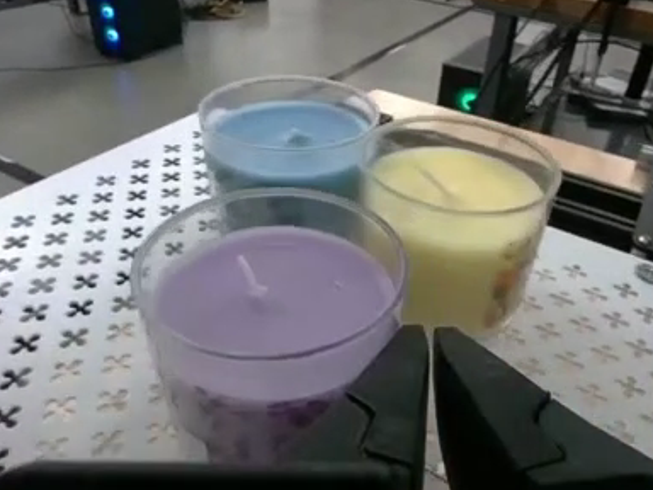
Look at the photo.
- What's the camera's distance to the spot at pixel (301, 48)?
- I'd estimate 3.586 m.
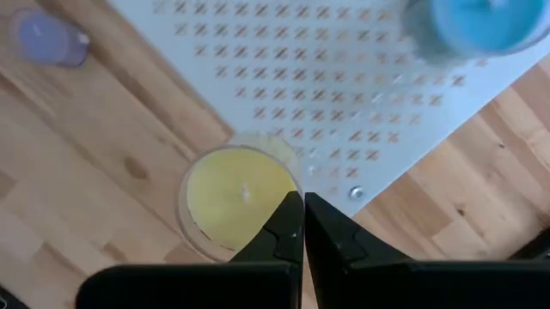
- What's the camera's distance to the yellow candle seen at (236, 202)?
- I'd estimate 0.126 m.
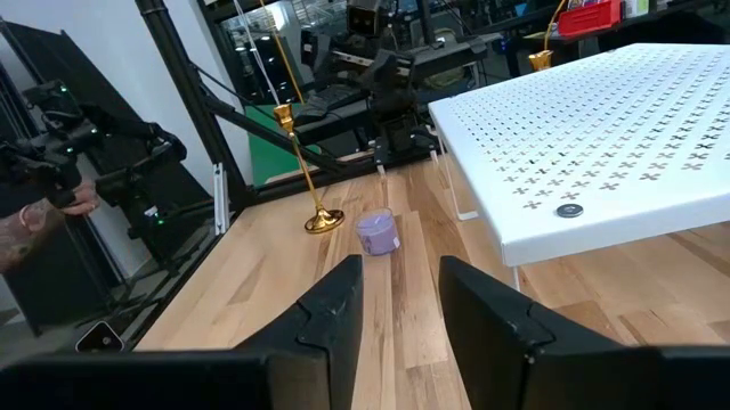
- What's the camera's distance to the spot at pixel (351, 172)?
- I'd estimate 0.773 m.
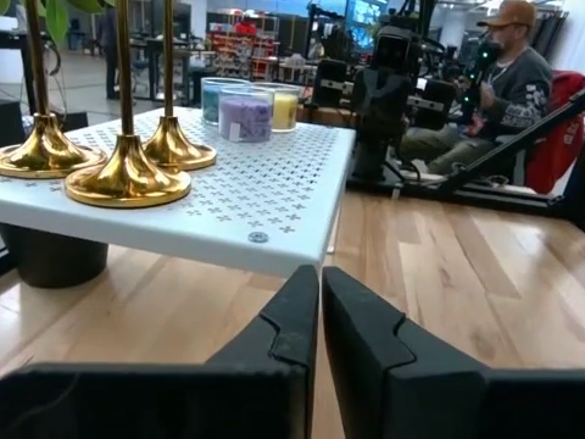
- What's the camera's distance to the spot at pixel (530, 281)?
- I'd estimate 0.494 m.
